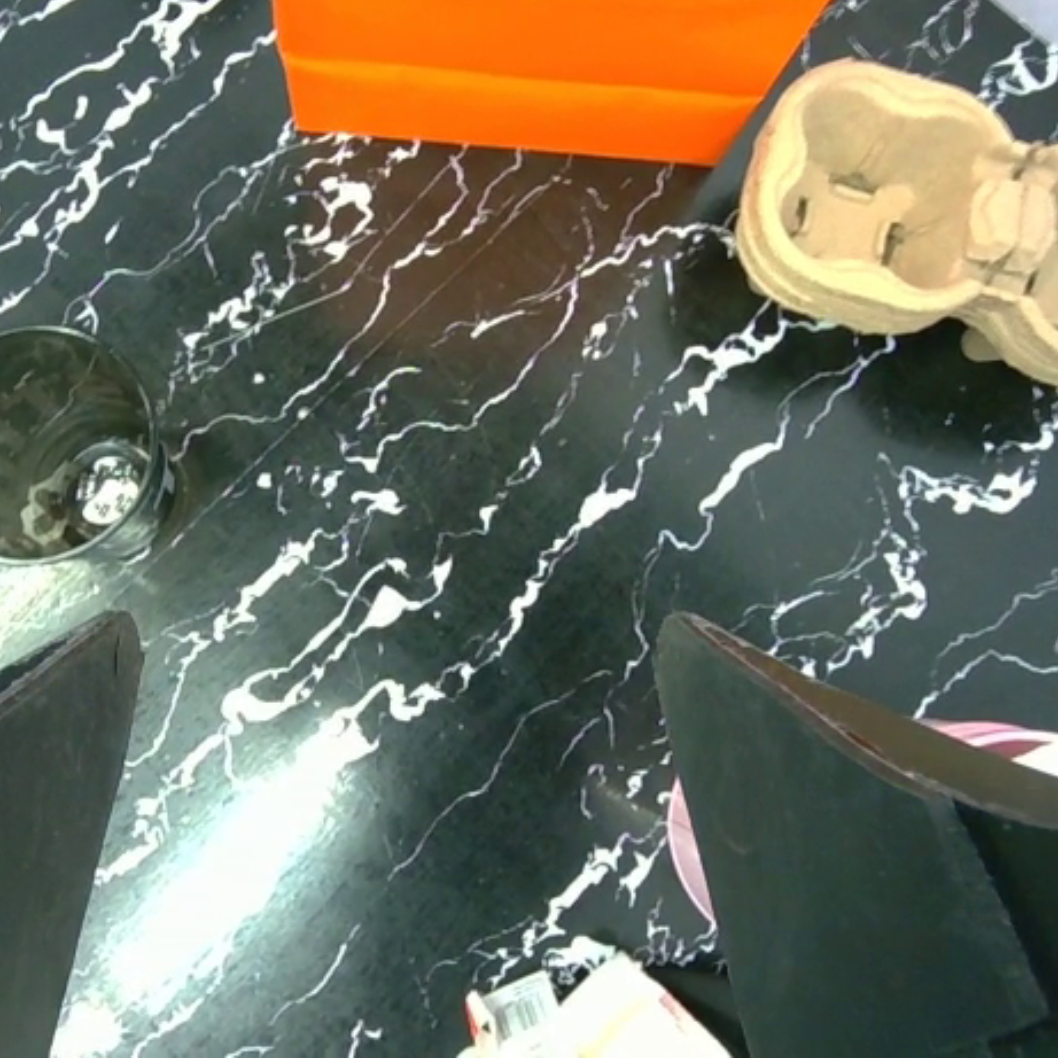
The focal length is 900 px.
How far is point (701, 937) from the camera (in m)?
0.386
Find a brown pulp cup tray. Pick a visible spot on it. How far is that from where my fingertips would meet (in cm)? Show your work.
Where the fingertips would meet: pixel (395, 634), depth ≈ 14.9 cm
Brown pulp cup tray: pixel (898, 209), depth ≈ 41.5 cm
Forward = object depth - fingertip depth = 41.5 - 14.9 = 26.6 cm
Right of the fingertips ≈ 23.1 cm
Down from the fingertips ≈ -16.3 cm
Total distance = √(forward² + right² + down²) = √(26.6² + 23.1² + (-16.3)²) = 38.8 cm
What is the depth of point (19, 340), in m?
0.332
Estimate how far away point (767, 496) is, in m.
0.419
